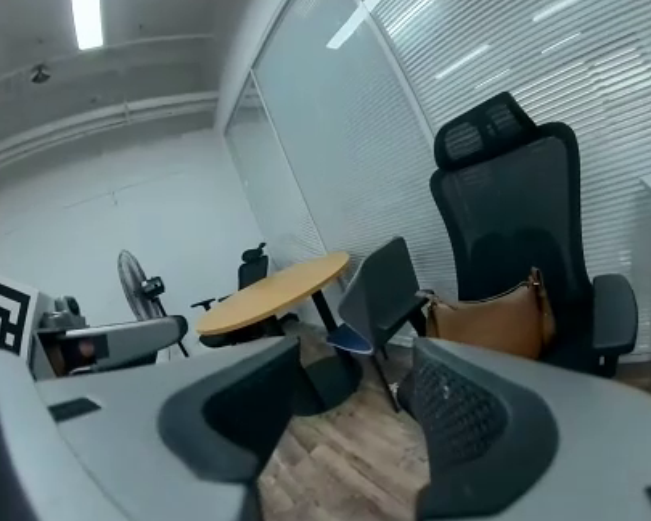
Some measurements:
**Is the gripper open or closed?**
The gripper is open.

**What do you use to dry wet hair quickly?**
A hair dryer.

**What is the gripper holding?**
The gripper isn't holding anything.

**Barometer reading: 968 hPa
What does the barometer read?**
968 hPa

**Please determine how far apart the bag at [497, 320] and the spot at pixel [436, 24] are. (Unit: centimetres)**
102 centimetres

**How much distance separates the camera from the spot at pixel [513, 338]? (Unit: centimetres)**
50 centimetres

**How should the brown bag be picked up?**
Gently, by its handle.

